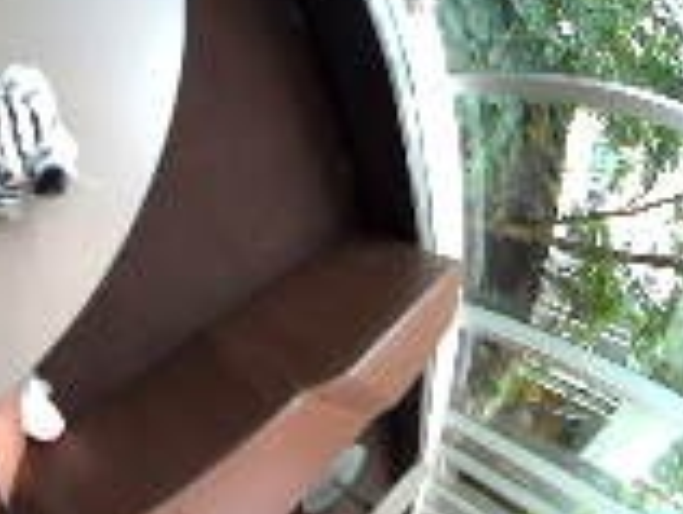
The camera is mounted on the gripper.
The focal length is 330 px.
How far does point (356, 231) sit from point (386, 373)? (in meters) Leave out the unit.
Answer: 0.64
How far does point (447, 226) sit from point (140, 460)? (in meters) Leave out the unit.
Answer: 1.28
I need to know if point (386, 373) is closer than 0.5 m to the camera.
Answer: No.
